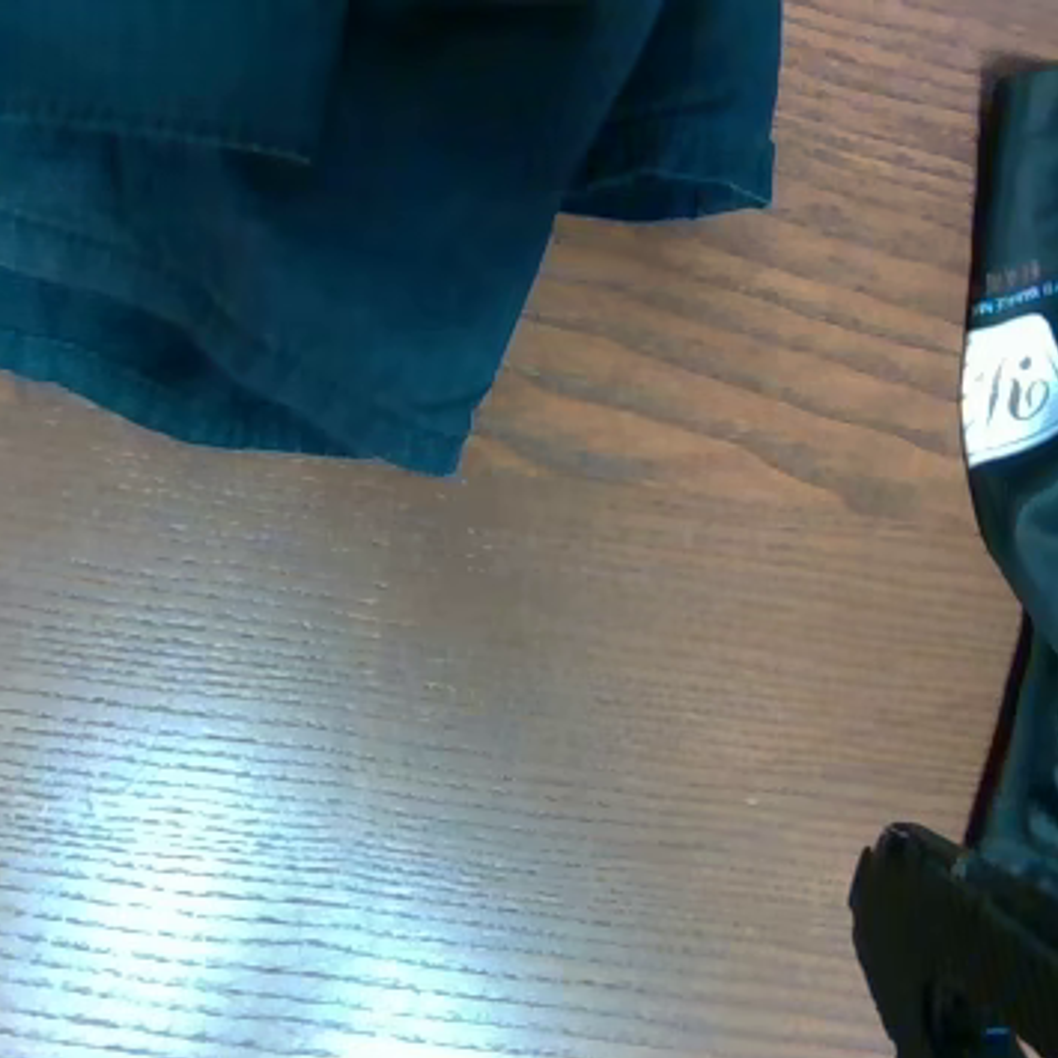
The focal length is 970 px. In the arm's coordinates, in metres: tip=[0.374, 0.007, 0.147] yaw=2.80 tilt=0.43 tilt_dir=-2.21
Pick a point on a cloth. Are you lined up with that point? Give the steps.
Cloth: at (189, 204)
Spot straight below the gripper: (321, 640)
Gap right in the picture ≈ -0.031 m
Gap up in the picture ≈ 0.100 m
Picture right, in the arm's axes = (cos(yaw), sin(yaw)) = (cos(2.80), sin(2.80)) = (-0.942, 0.335)
Picture up, in the arm's axes = (-sin(yaw), cos(yaw)) = (-0.335, -0.942)
Move = gap right × picture right + gap up × picture up = -0.031 × (-0.942, 0.335) + 0.100 × (-0.335, -0.942) = (-0.004, -0.105) m
New position = tip + move = (0.374, 0.007) + (-0.004, -0.105) = (0.370, -0.098) m
Distance to move = √((-0.004)² + (-0.105)²) = 0.105 m
Lined up (within 0.02 m)? 0.105 ≥ 0.02, so no
